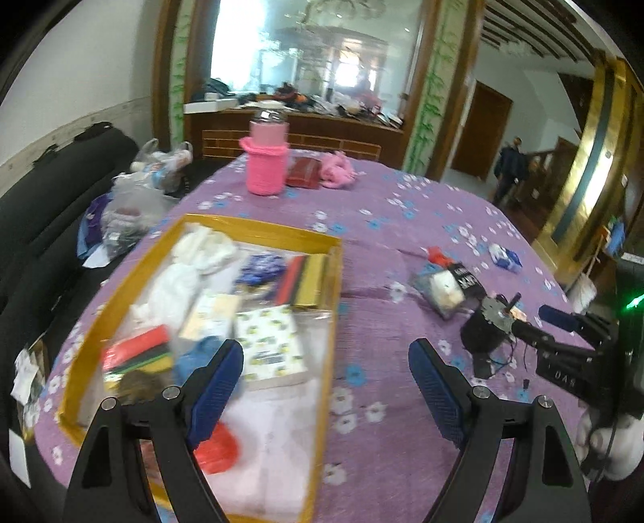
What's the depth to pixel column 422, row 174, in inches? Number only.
52.8

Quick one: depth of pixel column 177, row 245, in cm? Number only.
29.5

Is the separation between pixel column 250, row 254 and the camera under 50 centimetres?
yes

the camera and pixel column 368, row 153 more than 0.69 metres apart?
yes

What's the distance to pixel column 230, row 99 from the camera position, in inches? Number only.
39.7

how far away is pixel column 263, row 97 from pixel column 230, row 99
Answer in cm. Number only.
17.8

